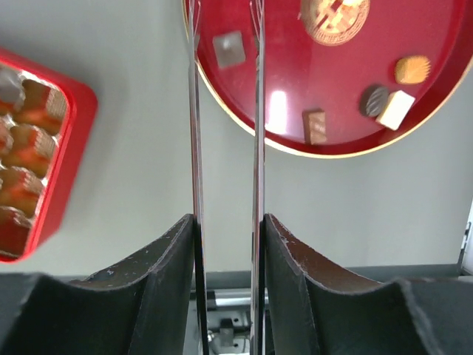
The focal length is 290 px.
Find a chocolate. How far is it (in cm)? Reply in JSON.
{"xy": [373, 101], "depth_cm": 30.4}
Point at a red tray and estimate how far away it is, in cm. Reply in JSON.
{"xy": [311, 74], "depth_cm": 30.6}
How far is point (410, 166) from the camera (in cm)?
34.9
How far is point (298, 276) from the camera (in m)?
0.074
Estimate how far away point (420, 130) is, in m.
0.337
